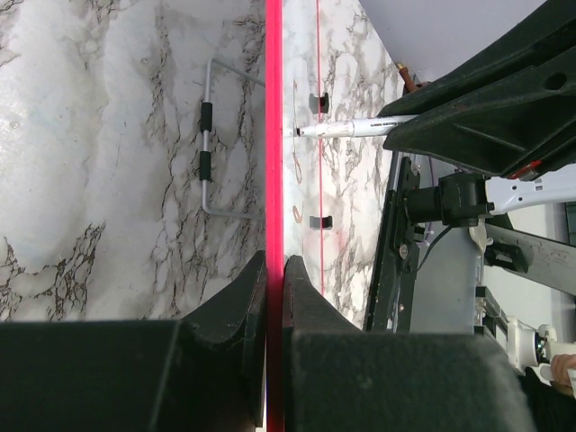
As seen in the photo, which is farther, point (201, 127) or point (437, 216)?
point (437, 216)

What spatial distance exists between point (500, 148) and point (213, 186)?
0.768 ft

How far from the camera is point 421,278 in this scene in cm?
68.3

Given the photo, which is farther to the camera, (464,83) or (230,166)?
(230,166)

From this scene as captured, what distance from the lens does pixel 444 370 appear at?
0.035m

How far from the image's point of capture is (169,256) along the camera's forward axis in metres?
0.292

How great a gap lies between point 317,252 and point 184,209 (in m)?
0.192

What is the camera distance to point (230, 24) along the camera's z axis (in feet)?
1.210

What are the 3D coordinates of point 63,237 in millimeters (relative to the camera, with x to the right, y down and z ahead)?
(-152, 11, 234)

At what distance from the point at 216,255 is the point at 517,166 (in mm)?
245

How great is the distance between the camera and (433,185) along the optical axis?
787 mm

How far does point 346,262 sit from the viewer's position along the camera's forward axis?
49.0cm

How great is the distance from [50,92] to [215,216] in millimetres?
156

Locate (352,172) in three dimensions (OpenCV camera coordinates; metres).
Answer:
(0.093, -0.072, 0.531)

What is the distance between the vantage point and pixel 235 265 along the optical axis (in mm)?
343

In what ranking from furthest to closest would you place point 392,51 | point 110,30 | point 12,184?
point 392,51
point 110,30
point 12,184

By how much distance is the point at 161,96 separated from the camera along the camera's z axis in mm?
300

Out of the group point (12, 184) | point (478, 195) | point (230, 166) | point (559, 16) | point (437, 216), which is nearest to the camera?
point (559, 16)

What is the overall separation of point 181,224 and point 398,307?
42.3 centimetres

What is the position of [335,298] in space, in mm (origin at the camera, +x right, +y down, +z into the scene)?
(59, 102, 462)

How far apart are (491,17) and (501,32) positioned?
1.50 inches

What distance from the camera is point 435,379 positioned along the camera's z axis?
0.035m
